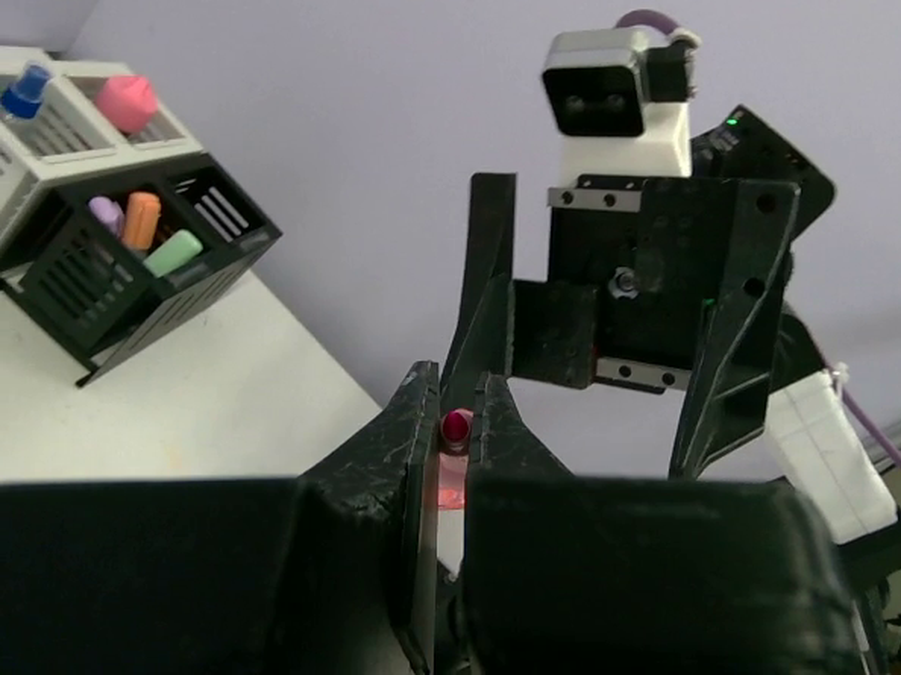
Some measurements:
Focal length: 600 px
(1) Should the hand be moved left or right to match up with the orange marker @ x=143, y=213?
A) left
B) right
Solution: A)
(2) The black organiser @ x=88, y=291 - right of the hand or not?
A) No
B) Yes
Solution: A)
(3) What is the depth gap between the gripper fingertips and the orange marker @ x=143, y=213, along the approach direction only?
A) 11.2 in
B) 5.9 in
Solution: A)
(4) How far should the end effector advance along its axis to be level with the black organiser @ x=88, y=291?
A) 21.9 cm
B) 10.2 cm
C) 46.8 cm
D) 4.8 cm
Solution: A)
